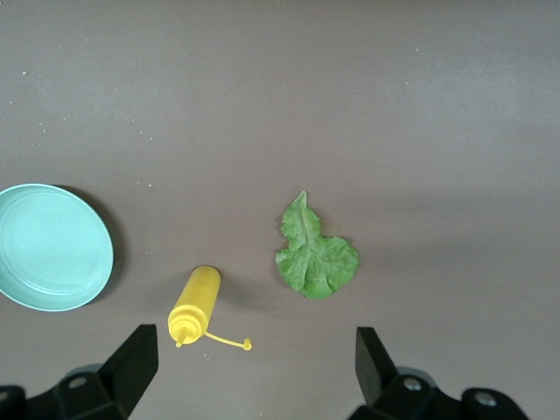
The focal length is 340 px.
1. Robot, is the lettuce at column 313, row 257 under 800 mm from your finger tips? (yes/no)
Yes
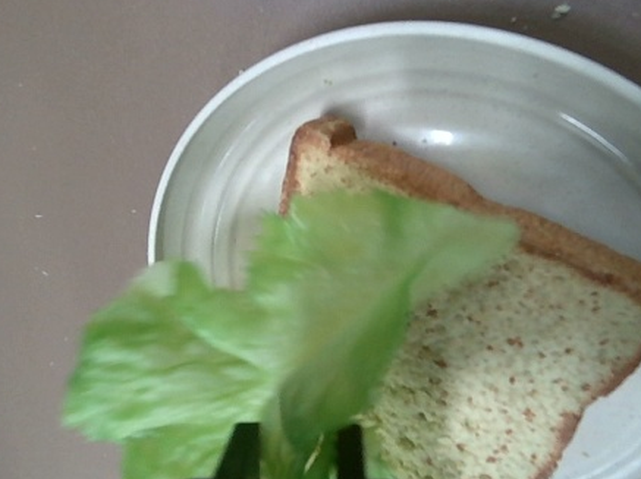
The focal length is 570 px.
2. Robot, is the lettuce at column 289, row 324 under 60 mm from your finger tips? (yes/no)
Yes
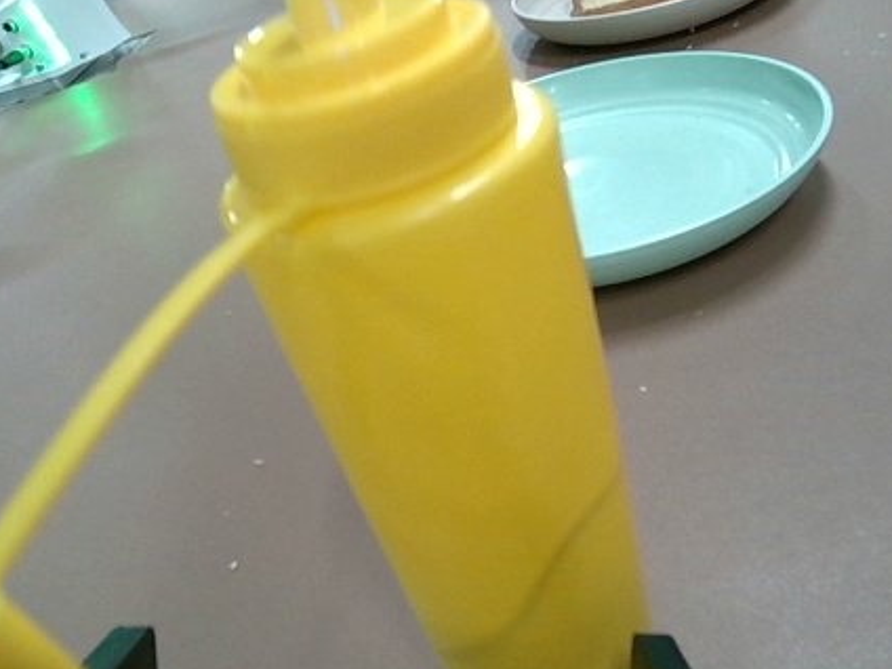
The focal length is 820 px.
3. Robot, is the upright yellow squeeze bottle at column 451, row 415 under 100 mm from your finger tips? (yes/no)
Yes
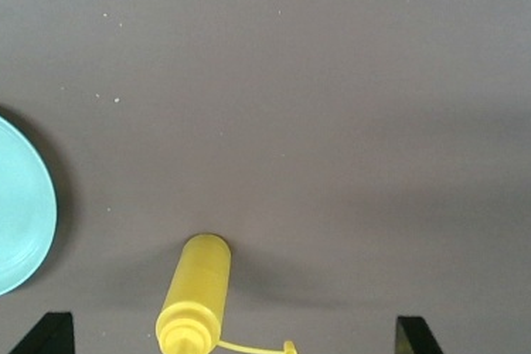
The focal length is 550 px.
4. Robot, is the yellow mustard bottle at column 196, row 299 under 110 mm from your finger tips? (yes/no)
No
